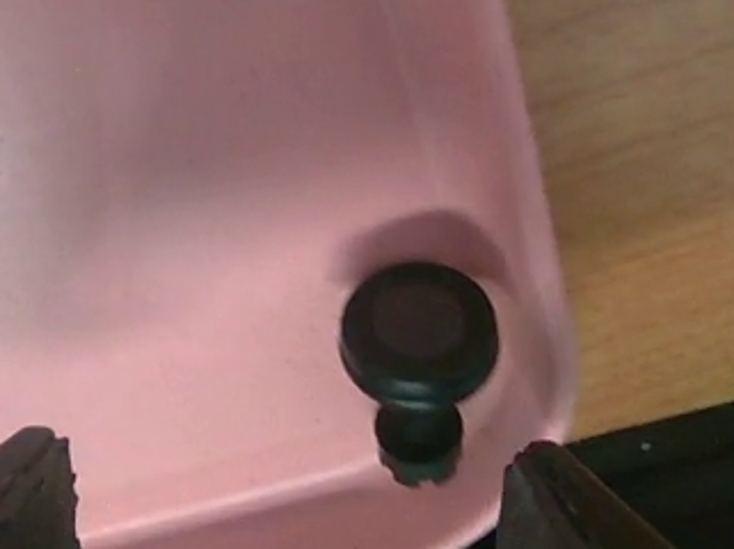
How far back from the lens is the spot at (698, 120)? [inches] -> approx. 4.0 in
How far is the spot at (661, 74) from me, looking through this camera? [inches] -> approx. 3.8 in
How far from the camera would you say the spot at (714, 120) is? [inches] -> approx. 4.0 in
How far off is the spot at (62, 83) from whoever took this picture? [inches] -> approx. 3.4 in
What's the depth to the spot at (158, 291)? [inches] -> approx. 4.1 in
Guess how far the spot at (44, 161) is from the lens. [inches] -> approx. 3.6 in
